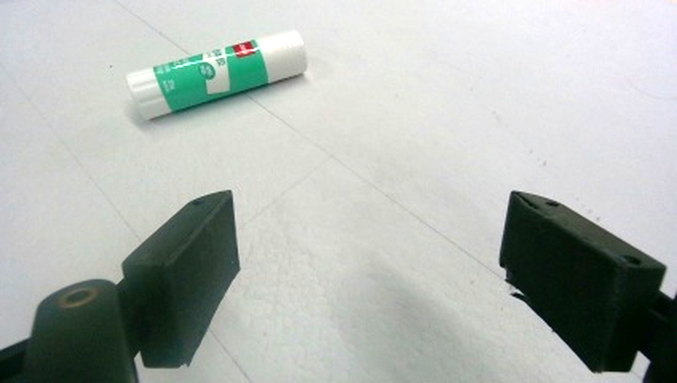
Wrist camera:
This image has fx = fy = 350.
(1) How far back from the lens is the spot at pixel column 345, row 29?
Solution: 24.6 cm
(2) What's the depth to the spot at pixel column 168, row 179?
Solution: 17.1 cm
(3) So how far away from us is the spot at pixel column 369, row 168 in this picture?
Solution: 17.3 cm
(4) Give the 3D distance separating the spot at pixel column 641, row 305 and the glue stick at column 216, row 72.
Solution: 19.4 cm
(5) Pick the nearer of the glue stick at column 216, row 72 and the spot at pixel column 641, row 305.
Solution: The spot at pixel column 641, row 305
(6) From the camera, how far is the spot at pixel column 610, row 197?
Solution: 16.3 cm
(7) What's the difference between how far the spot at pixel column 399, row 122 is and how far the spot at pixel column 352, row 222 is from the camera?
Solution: 3.6 cm
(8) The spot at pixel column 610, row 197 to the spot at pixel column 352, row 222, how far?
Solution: 12.4 cm
